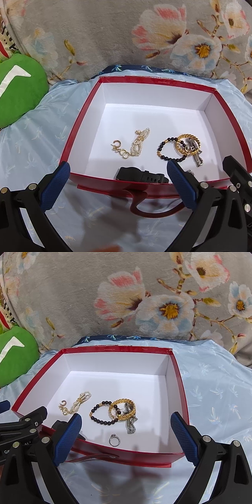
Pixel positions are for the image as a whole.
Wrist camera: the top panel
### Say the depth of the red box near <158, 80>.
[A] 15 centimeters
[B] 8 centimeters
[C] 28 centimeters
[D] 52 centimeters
[C] 28 centimeters

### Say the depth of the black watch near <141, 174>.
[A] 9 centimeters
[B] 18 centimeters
[B] 18 centimeters

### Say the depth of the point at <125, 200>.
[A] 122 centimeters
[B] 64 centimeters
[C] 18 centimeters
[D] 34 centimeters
[C] 18 centimeters

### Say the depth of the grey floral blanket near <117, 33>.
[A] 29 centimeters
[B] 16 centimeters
[A] 29 centimeters

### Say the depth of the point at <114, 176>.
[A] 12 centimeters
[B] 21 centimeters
[B] 21 centimeters

